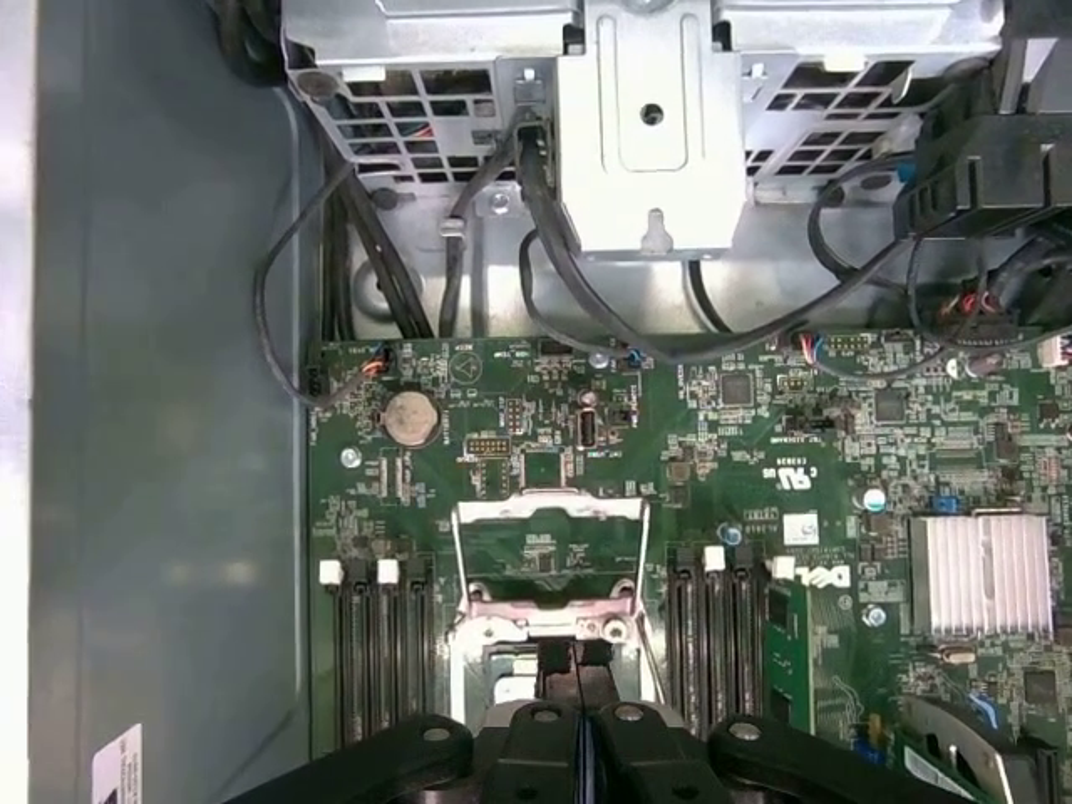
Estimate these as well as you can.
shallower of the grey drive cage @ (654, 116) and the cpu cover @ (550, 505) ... the grey drive cage
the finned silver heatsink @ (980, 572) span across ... 1.7 inches
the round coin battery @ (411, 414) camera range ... 9.7 inches
